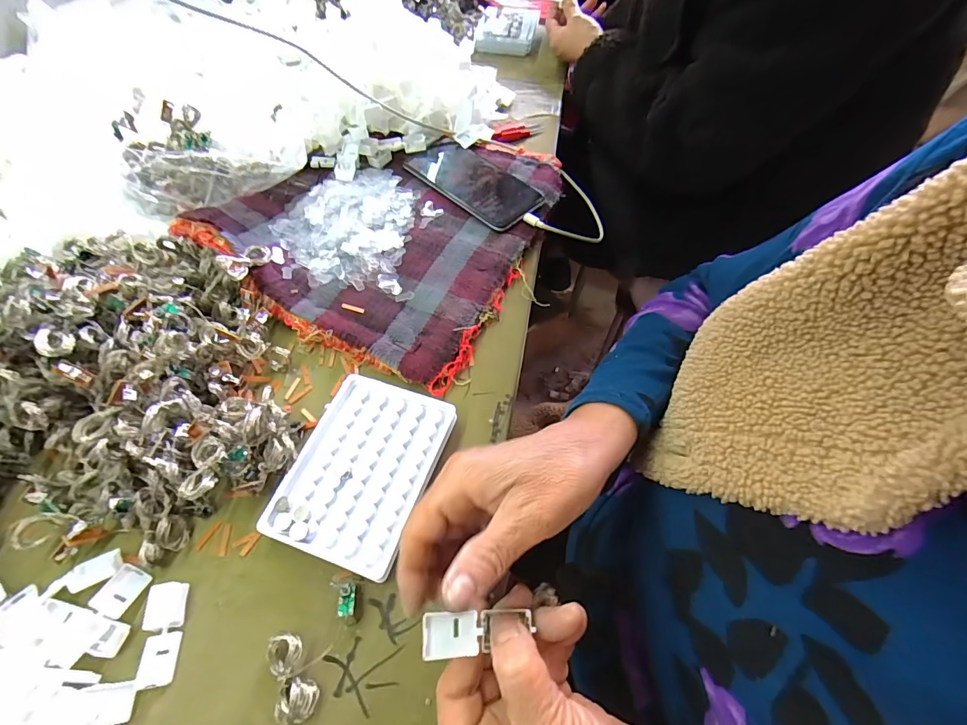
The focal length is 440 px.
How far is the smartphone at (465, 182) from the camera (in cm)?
49.7
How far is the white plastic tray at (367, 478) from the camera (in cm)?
32.1
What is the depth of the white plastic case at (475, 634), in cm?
21.7
